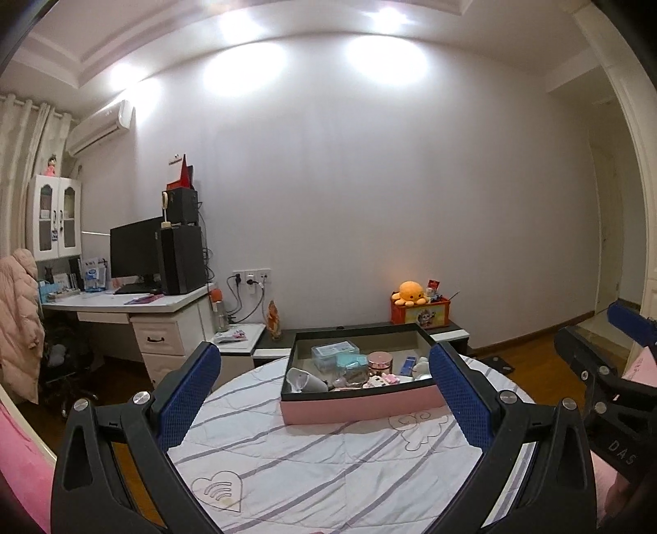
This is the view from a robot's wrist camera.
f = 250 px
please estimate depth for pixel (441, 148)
142.0 centimetres

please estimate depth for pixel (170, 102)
134.3 centimetres

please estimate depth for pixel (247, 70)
132.5 centimetres

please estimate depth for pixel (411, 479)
19.8 centimetres

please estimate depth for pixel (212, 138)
139.9 centimetres

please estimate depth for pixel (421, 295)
134.8 centimetres

